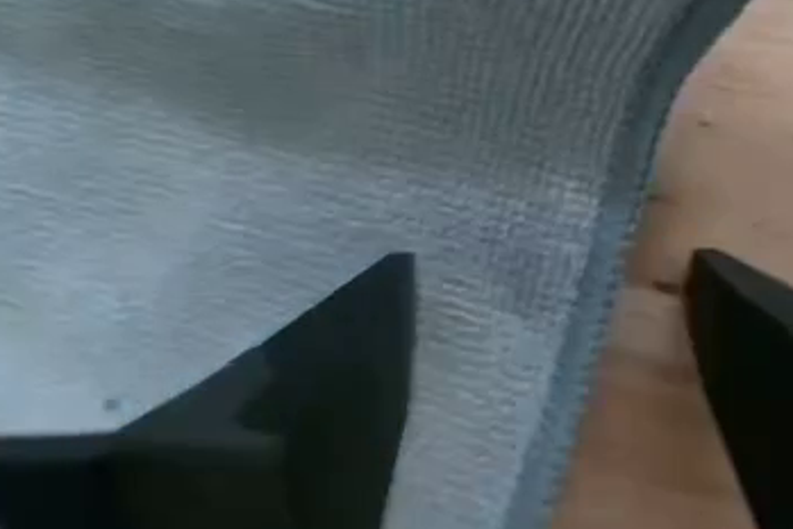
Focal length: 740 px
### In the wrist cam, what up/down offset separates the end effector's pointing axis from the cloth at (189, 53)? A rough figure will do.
1 in up.

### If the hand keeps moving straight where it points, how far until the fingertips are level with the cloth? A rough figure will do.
Around 1 in.

